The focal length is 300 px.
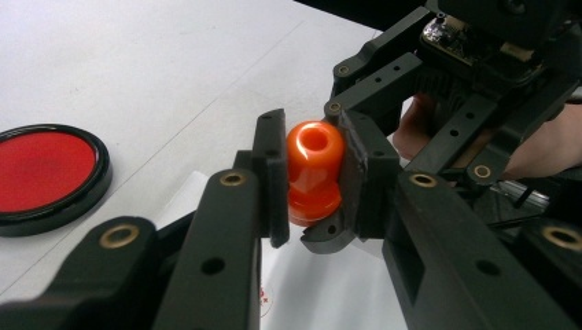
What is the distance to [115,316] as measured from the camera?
0.151 feet

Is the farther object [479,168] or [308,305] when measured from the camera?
[308,305]

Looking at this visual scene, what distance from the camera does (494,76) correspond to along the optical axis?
11.2cm

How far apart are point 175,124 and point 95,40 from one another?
133mm

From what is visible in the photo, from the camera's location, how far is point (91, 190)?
6.15 inches

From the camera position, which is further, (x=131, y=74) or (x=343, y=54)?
(x=343, y=54)

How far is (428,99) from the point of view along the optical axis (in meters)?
0.159

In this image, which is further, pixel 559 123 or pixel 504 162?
pixel 559 123

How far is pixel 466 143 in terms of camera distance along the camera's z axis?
0.112 m

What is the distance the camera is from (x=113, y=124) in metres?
0.205

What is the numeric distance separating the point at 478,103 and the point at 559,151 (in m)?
0.070

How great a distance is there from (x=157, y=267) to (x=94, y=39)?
11.37 inches

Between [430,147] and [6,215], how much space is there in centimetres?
18.9

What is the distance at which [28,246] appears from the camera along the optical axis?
14.2 cm

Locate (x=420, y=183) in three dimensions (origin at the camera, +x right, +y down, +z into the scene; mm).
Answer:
(32, 5, 73)

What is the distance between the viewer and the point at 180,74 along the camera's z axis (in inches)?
10.17

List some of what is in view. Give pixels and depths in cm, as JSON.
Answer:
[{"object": "orange plastic stamp", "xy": [313, 171], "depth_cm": 9.5}]

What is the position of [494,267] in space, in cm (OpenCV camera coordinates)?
(3.5, 1.8, 5.1)
